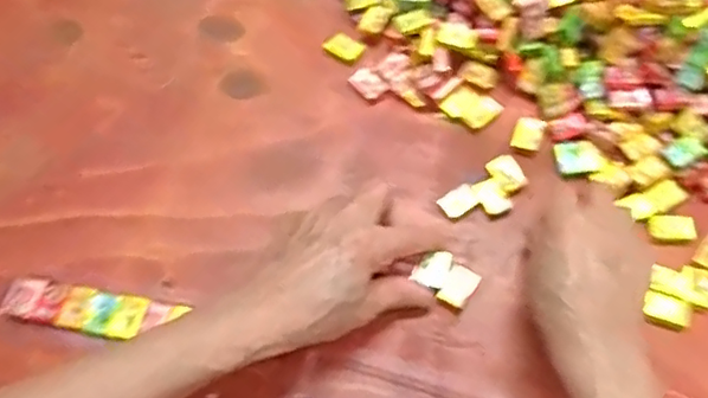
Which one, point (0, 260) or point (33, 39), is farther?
point (33, 39)

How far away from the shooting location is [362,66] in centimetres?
54.2

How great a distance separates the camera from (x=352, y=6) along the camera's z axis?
1.802 feet

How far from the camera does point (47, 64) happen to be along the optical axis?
1.789 feet

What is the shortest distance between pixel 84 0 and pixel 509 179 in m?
0.370

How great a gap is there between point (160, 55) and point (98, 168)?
0.103 metres

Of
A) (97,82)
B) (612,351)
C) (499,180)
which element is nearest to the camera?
(612,351)

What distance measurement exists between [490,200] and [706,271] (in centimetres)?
14.7

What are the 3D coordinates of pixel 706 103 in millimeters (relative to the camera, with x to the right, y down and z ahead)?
(257, -70, 487)

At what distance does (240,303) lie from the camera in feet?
1.306

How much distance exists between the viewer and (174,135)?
528 millimetres

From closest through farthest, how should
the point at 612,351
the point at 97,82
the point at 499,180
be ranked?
1. the point at 612,351
2. the point at 499,180
3. the point at 97,82

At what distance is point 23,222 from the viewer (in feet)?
1.654

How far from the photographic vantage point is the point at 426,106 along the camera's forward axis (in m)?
0.514

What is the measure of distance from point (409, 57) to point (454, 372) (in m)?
0.236

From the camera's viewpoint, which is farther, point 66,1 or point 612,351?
point 66,1

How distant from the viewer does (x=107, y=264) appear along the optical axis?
0.483 meters

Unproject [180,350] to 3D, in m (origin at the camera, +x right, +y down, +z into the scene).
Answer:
(-0.088, 0.076, 0.375)

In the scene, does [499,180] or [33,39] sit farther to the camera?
[33,39]

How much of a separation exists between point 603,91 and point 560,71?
3.5 centimetres

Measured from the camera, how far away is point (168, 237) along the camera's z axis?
48.7cm

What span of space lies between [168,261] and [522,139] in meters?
0.260

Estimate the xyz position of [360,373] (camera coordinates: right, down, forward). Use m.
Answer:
(0.006, 0.106, 0.439)
